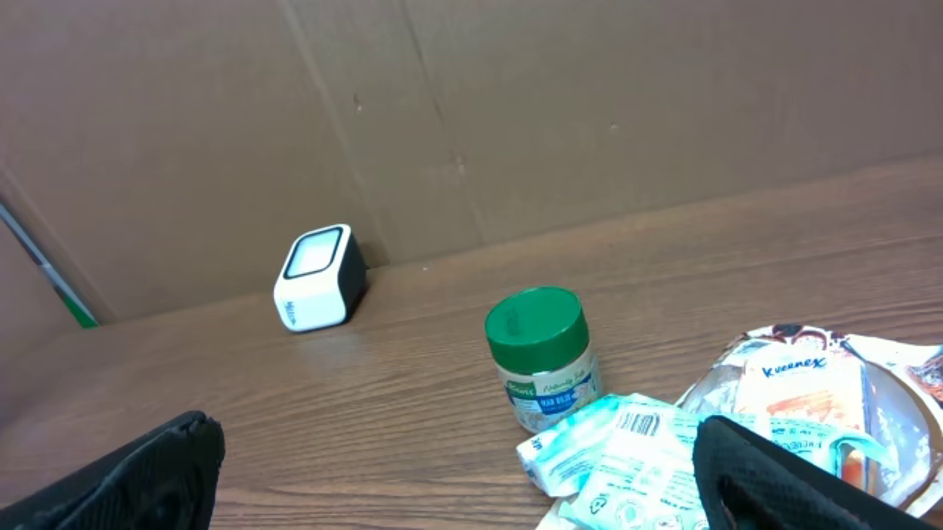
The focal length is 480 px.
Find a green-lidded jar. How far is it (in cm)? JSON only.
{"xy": [535, 324], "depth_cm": 29.8}
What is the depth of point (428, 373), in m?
0.43
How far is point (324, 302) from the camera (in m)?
0.56
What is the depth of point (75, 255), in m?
0.87
